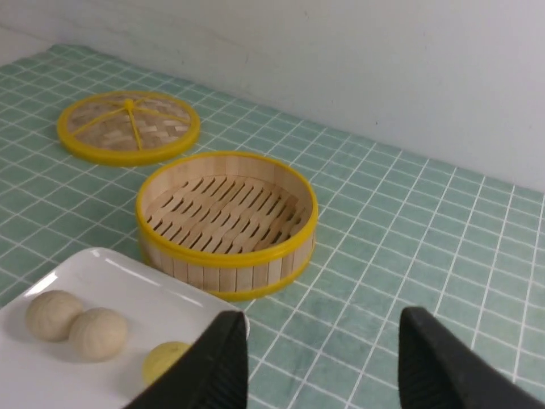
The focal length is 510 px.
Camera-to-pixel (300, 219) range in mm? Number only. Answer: 681
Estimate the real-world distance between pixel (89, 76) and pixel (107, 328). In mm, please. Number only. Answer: 710
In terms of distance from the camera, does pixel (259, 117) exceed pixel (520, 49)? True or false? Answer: True
